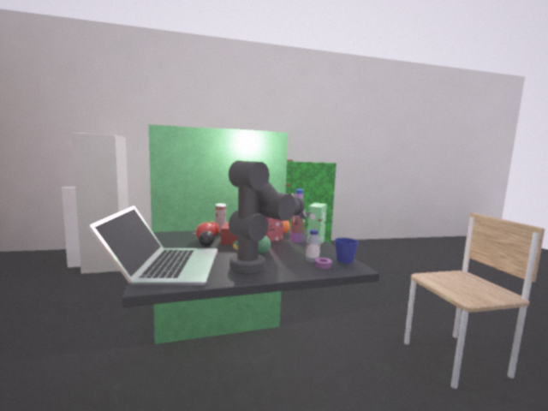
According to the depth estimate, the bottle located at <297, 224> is 1.3 m from the camera.
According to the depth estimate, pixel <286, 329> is 2.1 m from the camera.
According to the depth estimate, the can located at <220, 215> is 1.4 m from the camera.
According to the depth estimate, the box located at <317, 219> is 1.3 m from the camera.
